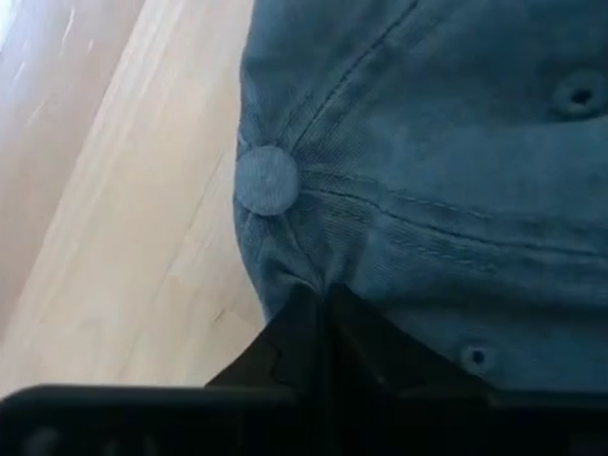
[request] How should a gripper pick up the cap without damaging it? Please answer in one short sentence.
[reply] It should pinch a fold of the fabric gently and lift slowly.
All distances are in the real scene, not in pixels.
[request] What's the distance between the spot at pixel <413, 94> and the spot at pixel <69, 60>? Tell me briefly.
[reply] About 11 centimetres, straight-line.
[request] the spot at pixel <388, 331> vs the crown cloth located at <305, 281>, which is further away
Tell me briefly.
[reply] The crown cloth located at <305, 281>, by depth.
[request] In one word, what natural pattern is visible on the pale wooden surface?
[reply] Grain.
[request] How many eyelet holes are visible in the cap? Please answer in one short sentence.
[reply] Two eyelet holes are visible in the cap.
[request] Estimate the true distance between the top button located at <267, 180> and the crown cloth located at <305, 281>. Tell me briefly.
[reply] Looks like 3 centimetres.
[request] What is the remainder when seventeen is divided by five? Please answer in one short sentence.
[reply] The remainder is two.
